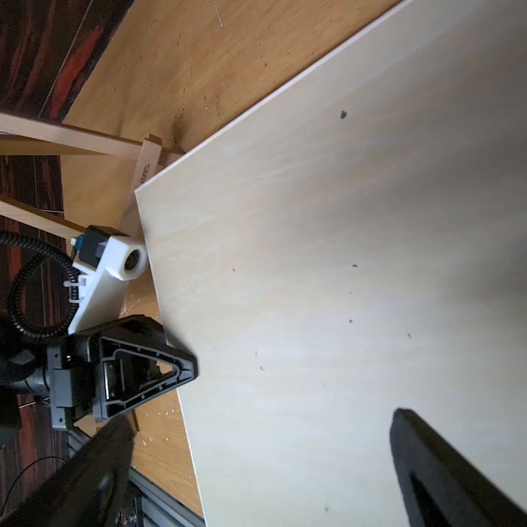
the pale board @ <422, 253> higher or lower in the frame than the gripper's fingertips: higher
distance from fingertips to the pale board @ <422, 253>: 125 millimeters
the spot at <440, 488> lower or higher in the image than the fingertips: lower
